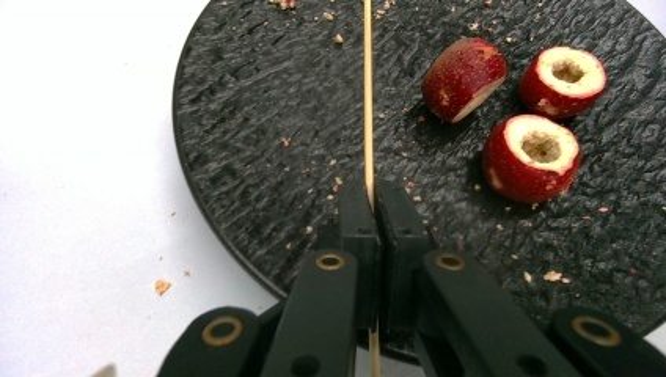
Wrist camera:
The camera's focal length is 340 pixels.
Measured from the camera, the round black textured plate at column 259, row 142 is 12.5 cm away.
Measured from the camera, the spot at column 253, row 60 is 14.0 cm away.
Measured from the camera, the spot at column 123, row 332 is 11.0 cm away.
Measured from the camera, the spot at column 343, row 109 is 13.9 cm away.
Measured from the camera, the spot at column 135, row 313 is 11.3 cm away.
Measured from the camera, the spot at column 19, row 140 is 13.7 cm away.
